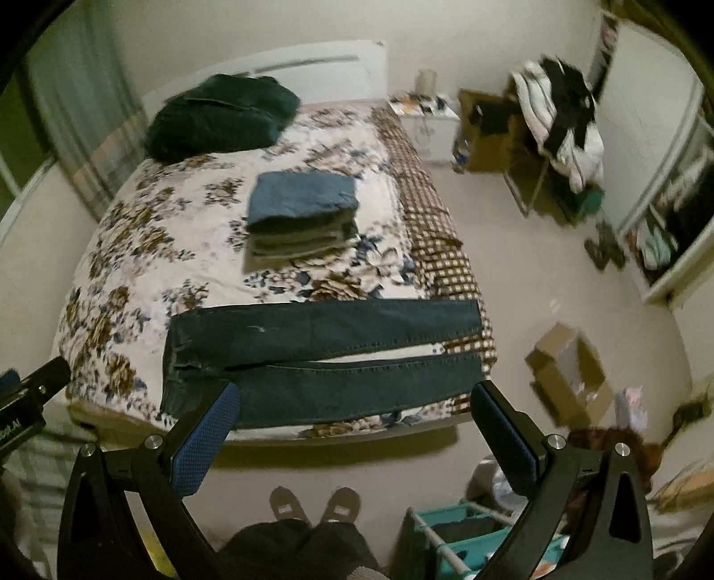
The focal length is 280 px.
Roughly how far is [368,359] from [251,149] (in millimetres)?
1269

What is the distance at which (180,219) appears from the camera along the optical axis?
943mm

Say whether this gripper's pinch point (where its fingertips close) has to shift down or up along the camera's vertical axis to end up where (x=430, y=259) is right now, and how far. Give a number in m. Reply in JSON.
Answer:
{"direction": "up", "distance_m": 0.170}

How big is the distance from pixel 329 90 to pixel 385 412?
2012 mm

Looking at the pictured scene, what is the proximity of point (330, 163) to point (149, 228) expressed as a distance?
2.833ft

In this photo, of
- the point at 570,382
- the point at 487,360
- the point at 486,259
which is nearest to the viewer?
the point at 487,360

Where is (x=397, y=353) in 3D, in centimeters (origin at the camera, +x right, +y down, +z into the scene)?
(10.2, 12.4, 68.6)

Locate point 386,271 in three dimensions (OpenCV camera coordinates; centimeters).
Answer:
(8.4, -9.2, 77.5)

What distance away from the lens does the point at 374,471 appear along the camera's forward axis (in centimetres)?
94.3

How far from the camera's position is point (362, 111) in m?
1.470

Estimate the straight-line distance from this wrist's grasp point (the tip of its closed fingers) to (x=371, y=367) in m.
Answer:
0.559

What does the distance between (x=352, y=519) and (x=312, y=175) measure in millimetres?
1202

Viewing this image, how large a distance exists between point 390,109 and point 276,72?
836 mm

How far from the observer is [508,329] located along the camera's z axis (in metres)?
1.295

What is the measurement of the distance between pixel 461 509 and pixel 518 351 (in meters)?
0.824

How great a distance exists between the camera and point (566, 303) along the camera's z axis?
4.509ft

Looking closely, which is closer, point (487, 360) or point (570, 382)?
point (487, 360)

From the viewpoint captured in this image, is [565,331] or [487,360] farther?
[565,331]

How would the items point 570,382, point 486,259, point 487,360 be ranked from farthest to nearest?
point 486,259
point 570,382
point 487,360

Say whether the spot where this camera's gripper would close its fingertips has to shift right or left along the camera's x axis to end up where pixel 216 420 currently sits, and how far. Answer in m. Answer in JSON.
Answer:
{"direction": "left", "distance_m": 0.062}

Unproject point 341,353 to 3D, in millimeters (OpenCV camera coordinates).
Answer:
(-39, 122, 679)

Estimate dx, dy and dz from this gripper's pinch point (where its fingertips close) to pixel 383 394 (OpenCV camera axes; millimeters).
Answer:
(63, 184, 520)

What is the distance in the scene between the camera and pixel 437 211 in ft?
2.980

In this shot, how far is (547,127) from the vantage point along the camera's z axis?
46.46 inches

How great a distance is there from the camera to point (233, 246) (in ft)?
2.768

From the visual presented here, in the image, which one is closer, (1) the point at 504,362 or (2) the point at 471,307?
(2) the point at 471,307

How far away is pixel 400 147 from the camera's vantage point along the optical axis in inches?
47.17
